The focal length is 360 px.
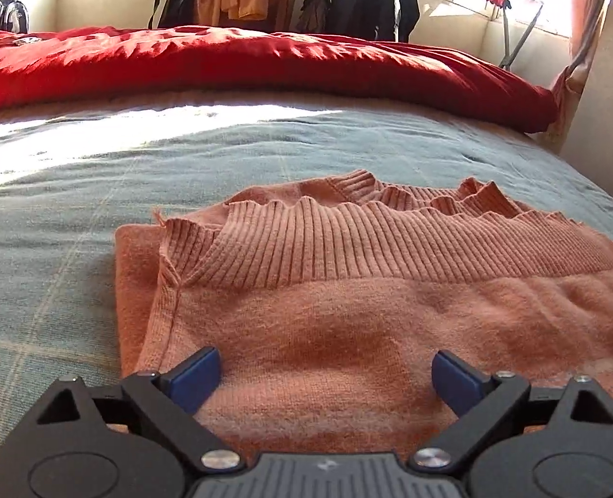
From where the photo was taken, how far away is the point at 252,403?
0.14 metres

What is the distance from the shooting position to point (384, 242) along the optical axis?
0.773 ft

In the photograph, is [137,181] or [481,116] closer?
[137,181]

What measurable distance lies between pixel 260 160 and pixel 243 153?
0.082 feet

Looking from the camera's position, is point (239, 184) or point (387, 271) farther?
point (239, 184)

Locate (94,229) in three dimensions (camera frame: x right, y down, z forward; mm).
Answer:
(-165, -17, 243)

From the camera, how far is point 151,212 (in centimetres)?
27.2

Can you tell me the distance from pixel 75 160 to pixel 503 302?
0.44 metres

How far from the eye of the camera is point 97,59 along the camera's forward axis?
53.7 centimetres

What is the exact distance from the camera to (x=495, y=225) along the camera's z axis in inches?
11.28

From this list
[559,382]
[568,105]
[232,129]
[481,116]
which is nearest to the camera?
[559,382]

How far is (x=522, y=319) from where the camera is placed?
19.1 centimetres

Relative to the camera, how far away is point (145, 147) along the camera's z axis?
384 millimetres

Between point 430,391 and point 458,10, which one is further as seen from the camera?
point 458,10

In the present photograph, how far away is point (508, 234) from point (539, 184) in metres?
0.33

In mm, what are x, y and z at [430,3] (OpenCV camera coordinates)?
(839, -1755, 1990)

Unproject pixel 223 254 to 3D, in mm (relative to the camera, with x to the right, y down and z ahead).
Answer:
(-50, 3, 214)

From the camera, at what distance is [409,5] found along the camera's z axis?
5.312 ft

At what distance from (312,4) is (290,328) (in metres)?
1.89

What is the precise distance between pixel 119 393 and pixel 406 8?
215.3 centimetres

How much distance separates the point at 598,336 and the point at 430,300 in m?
0.14

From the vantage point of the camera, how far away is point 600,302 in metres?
0.21

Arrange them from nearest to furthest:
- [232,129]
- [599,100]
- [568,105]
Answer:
1. [232,129]
2. [599,100]
3. [568,105]
